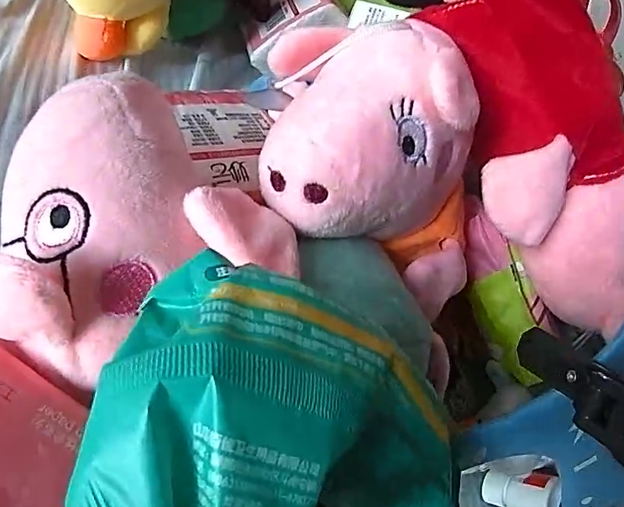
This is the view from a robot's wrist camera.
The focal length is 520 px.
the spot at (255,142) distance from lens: 271 mm
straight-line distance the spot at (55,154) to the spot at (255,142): 136 mm
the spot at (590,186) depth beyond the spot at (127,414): 134 mm
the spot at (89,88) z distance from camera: 156 mm
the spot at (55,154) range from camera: 146 mm
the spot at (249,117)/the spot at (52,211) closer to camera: the spot at (52,211)
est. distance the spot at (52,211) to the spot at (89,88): 45 mm
